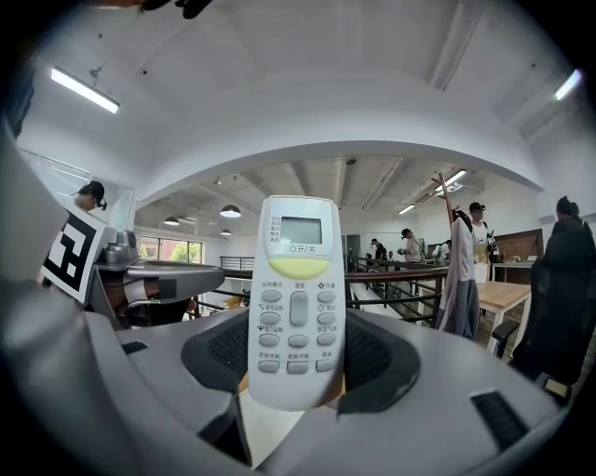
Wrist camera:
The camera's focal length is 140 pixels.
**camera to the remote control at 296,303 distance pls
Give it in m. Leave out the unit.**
0.07

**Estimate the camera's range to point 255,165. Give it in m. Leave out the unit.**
1.43

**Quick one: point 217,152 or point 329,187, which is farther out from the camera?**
point 329,187

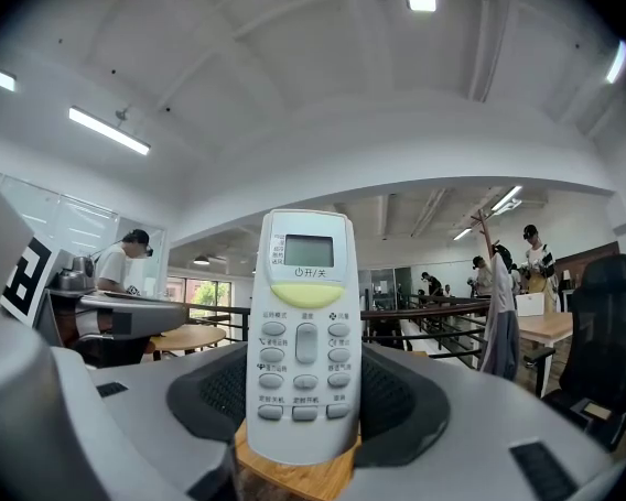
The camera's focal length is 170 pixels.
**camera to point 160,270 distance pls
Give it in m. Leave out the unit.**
2.39

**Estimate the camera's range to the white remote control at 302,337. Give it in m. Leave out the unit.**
0.07

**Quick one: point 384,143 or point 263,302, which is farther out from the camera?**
point 384,143

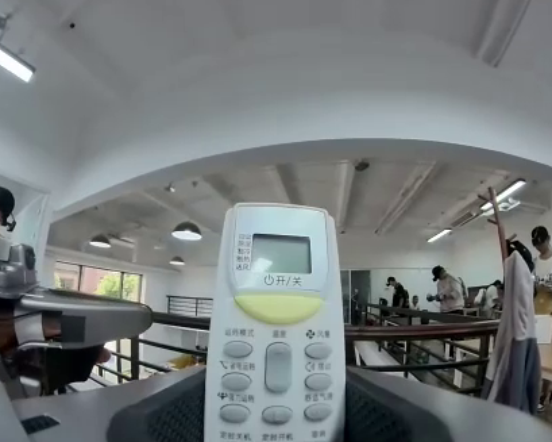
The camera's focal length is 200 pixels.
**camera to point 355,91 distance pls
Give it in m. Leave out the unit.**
1.43

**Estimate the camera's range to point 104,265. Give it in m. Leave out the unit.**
4.65

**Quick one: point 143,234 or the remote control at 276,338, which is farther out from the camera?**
point 143,234

